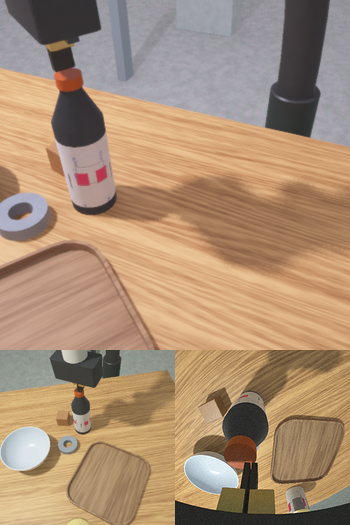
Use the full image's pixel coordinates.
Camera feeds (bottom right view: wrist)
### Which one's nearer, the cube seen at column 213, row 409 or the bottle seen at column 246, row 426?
The bottle, it seems.

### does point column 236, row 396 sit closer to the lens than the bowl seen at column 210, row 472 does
Yep

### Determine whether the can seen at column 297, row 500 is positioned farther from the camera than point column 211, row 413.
Yep

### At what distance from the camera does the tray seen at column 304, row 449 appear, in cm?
The depth is 34 centimeters.

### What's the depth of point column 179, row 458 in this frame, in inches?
14 inches or so.

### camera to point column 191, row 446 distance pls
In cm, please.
Depth: 32 centimeters.

